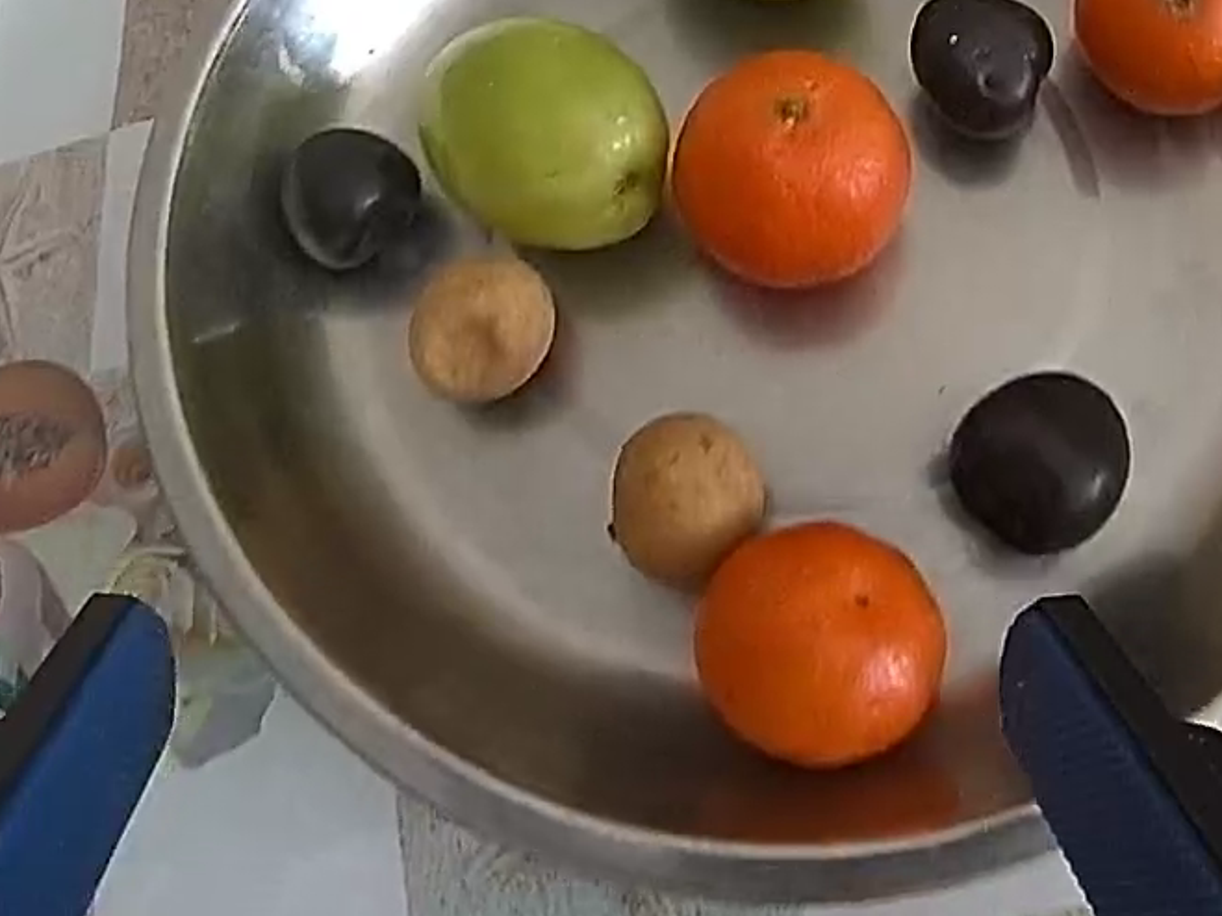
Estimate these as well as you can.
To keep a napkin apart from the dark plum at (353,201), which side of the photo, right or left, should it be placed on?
right
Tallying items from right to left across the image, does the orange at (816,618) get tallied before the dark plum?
yes
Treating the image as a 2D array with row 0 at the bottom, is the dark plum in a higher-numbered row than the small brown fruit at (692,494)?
yes
